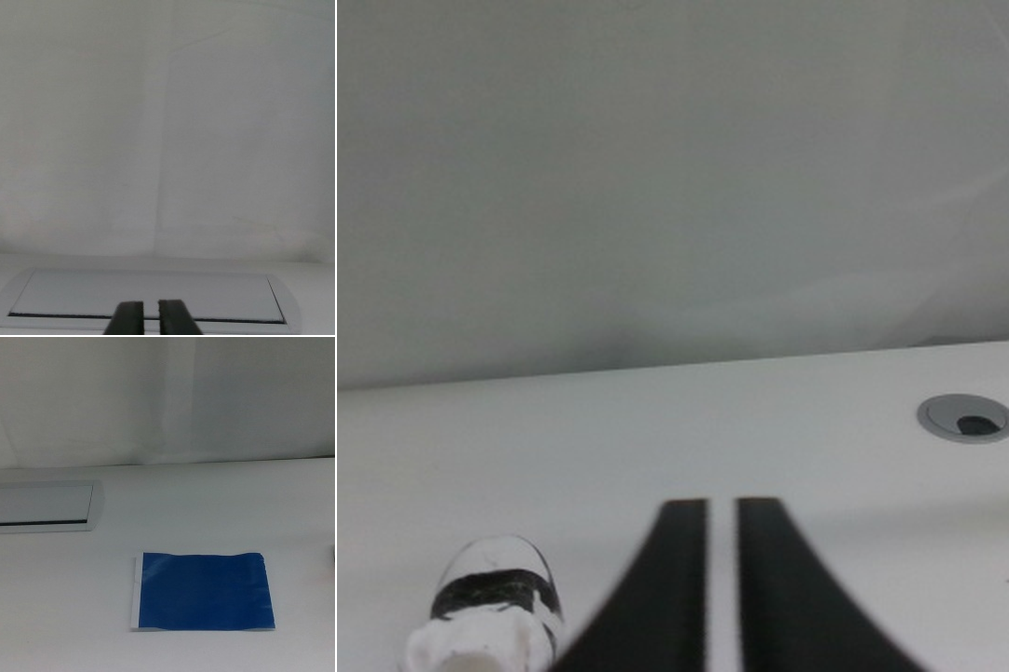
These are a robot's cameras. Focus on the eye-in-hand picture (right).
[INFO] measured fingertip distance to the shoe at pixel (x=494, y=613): 18.1 centimeters.
